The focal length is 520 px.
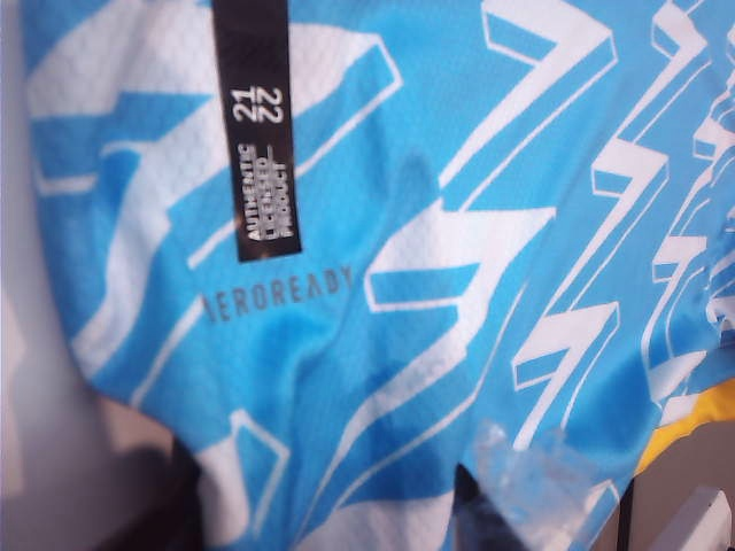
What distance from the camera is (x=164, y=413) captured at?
0.283 feet

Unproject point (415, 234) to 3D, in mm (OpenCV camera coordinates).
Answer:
(9, -10, 123)

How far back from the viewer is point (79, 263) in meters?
0.079

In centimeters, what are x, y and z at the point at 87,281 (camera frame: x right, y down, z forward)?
(-4.4, 0.1, 8.0)

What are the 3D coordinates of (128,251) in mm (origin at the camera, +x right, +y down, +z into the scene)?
(-39, -4, 82)

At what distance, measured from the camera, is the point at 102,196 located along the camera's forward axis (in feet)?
0.263

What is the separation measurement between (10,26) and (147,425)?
6.7 cm

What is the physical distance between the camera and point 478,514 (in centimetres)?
8.3

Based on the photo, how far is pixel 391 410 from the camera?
12.3 centimetres

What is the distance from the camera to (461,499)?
89mm

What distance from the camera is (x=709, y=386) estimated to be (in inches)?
13.14

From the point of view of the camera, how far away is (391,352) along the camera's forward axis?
123 mm

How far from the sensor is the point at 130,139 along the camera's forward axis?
0.265 ft
